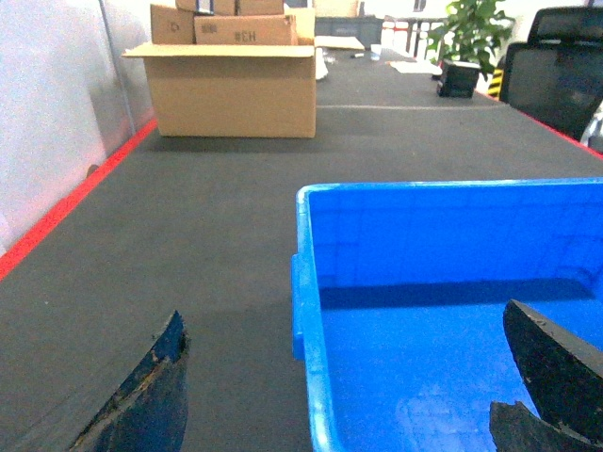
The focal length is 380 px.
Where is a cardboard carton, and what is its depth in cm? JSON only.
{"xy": [250, 30], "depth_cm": 99.9}
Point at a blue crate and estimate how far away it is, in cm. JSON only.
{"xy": [407, 270], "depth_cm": 53.3}
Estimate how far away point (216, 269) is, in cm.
60.7
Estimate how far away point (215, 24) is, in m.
0.997
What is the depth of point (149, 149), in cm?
105.4
